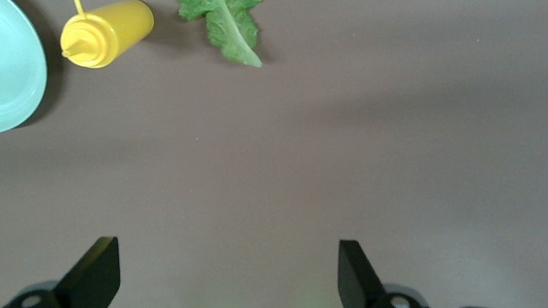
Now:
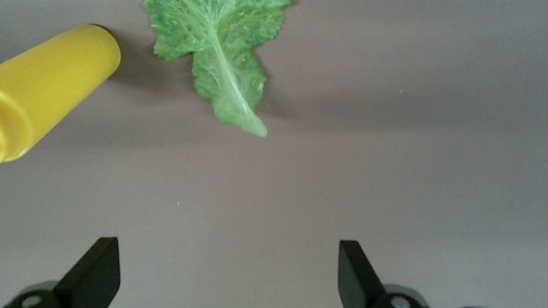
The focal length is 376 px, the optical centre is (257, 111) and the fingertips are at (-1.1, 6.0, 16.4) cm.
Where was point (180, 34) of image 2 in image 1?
[196, 1]
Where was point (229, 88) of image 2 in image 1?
[234, 33]
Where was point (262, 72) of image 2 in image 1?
[255, 25]
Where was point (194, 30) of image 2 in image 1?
out of view
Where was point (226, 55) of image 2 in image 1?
[230, 12]
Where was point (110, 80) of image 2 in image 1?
[145, 41]
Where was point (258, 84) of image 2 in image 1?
[253, 33]
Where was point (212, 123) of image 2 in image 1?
[221, 67]
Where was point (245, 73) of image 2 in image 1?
[243, 25]
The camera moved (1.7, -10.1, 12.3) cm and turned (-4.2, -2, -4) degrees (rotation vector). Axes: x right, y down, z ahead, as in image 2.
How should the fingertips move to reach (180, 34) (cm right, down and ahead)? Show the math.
Same point in image 1: (196, 1)
Lens distortion: small
With the camera's turn undone = (196, 1) rotated by (4.2, 2, 4) degrees = (217, -33)
Shift in y = -33 − 34 = -67 px
Pixels from centre = -33 − 111 = -144 px
Depth = (focal length × move down − pixels from centre × move ahead) / shift = (376 × (-10.1) − (-144) × 12.3) / (-67) = (-3797.6 − (-1771.2)) / (-67) = -2026.4 / (-67) = 30.2 cm
Right of the camera = (x − centre x) × depth / focal length = (180 − 257) × 30.2 / 376 = -6.2 cm
Down from the camera = (y − centre y) × depth / focal length = (34 − 111) × 30.2 / 376 = -6.2 cm
Offset = (right, down, depth) − fingertips = (-6.2, -6.2, 30.2) − (-1.1, 6.0, 16.4) = (-5.1, -12.2, 13.8) cm
Is that point where the fingertips would close? no
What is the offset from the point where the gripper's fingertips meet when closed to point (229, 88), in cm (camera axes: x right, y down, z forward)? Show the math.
Same point in image 1: (234, 33)
Lens distortion: small
With the camera's turn undone = (234, 33) rotated by (4.2, 2, 4) degrees = (253, 3)
Shift in y = 3 − 88 = -85 px
Pixels from centre = 3 − 111 = -108 px
Depth = (focal length × move down − pixels from centre × move ahead) / shift = (376 × (-10.1) − (-108) × 12.3) / (-85) = (-3797.6 − (-1328.4)) / (-85) = -2469.2 / (-85) = 29.0 cm
Right of the camera = (x − centre x) × depth / focal length = (229 − 257) × 29.0 / 376 = -2.2 cm
Down from the camera = (y − centre y) × depth / focal length = (88 − 111) × 29.0 / 376 = -1.8 cm
Offset = (right, down, depth) − fingertips = (-2.2, -1.8, 29.0) − (-1.1, 6.0, 16.4) = (-1.1, -7.8, 12.6) cm
Is that point where the fingertips would close? no
